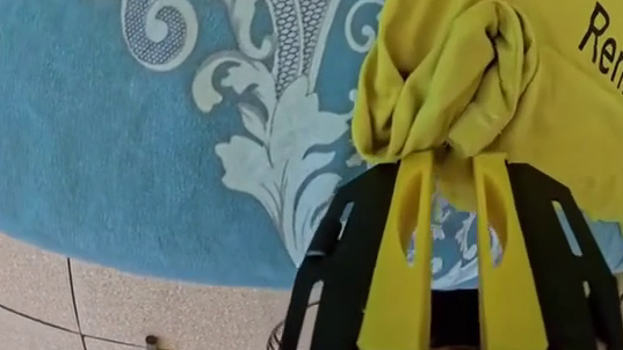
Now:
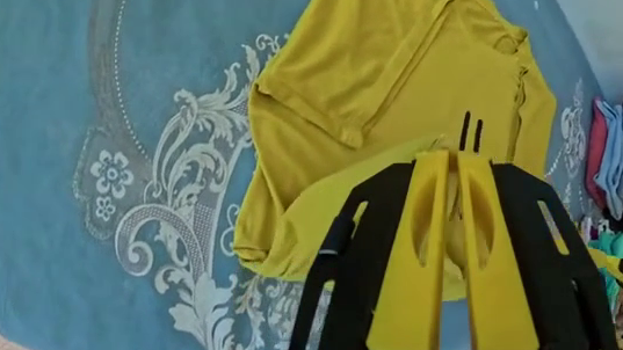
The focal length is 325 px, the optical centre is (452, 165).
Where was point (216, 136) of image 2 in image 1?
out of view
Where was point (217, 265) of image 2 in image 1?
[330, 67]
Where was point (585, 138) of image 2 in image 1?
out of view
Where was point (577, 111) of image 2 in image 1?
out of view
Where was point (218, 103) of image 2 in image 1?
out of view
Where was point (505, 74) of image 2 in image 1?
out of view
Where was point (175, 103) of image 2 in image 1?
out of view
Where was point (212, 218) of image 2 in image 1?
out of view
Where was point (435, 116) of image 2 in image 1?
out of view
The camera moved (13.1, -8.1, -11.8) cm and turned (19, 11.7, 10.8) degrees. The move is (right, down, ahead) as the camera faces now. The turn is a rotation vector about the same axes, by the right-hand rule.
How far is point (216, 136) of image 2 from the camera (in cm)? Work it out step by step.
Match in image 1: out of view, so can't triangulate
Estimated depth: about 25.7 cm
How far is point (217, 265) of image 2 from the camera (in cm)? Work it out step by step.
Match in image 1: (330, 67)
Lens distortion: too large to triangulate
Estimated depth: about 25.3 cm
